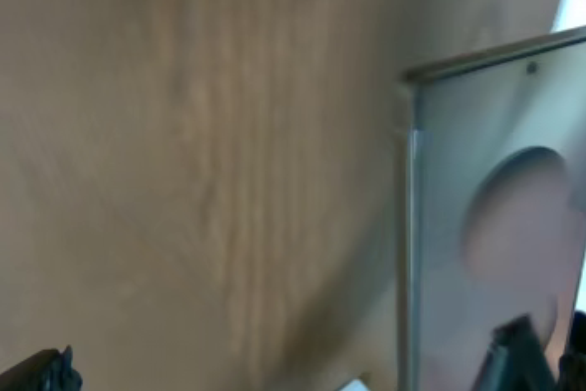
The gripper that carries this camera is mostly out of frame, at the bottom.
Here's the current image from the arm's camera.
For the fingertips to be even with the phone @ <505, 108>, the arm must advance 63 mm.
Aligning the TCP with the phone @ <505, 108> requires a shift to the right.
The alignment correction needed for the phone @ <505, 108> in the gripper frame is 46 mm right and 31 mm up.
